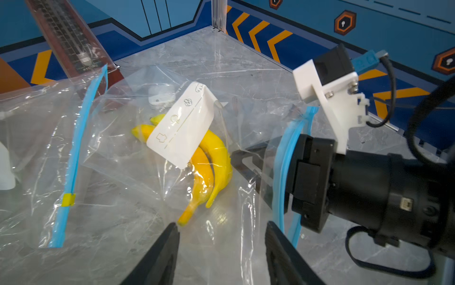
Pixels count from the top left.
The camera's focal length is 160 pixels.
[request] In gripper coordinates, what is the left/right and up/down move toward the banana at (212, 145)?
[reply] 1.6 cm to the left / 2.7 cm down
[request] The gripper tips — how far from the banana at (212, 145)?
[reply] ~15.0 cm
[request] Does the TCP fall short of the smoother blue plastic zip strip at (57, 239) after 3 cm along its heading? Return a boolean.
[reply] true
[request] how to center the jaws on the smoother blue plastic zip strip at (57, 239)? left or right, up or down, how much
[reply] 18.5 cm to the left / 8.5 cm down
